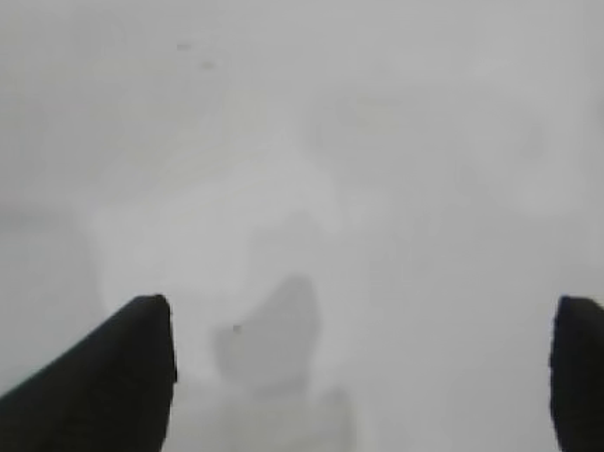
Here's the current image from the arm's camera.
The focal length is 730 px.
1. Measure how far the spot at pixel (194, 120) and the spot at pixel (79, 135) are from each other. [mm]
38 mm
2. Measure how far the spot at pixel (271, 77) and the spot at pixel (184, 4) are from each other. [mm]
40 mm
3. Measure how far the spot at pixel (249, 108) and the spot at pixel (152, 330) are from each other. [mm]
162 mm
4. Is the spot at pixel (152, 330) nearer than 230 mm to the camera or not?
yep
5. Which object has the greater depth, the spot at pixel (249, 108) or the spot at pixel (55, 448)?
the spot at pixel (249, 108)
6. distance camera the spot at pixel (271, 77)
[mm]
268 mm
7. Where along the depth axis is the spot at pixel (184, 4), counting from the camera? [mm]
264 mm
